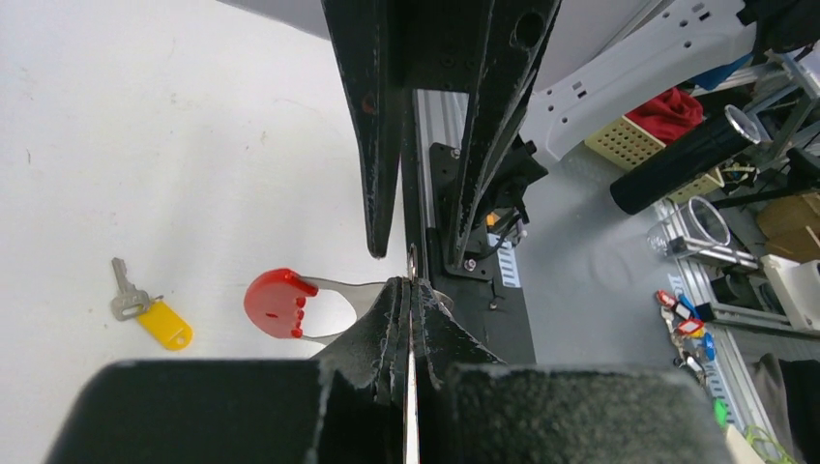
To bring the yellow plastic tag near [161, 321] to the horizontal middle of the image, push it to the right.
From the yellow plastic tag near [161, 321], the spot where the key near [131, 302] is lies, in the camera's frame, 2 cm to the left, 2 cm up and 0 cm back.
